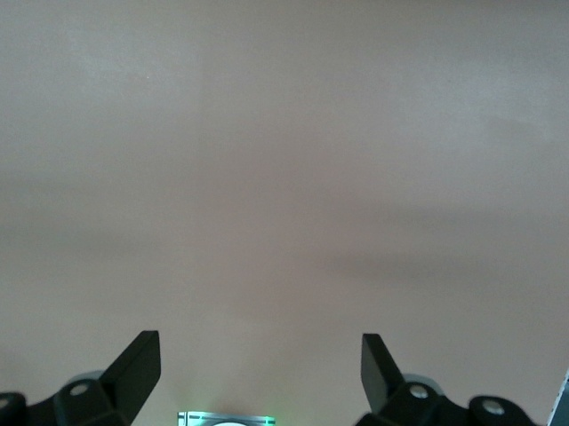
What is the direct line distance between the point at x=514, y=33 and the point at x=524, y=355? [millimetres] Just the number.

593

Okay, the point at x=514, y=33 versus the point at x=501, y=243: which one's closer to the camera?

point at x=514, y=33

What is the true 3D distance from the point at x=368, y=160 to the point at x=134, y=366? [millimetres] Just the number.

504

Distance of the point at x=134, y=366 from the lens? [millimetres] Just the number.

124

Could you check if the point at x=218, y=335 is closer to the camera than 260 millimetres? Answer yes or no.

No

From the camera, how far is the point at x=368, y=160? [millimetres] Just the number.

568

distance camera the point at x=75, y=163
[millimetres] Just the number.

554

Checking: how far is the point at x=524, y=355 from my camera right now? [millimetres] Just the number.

677

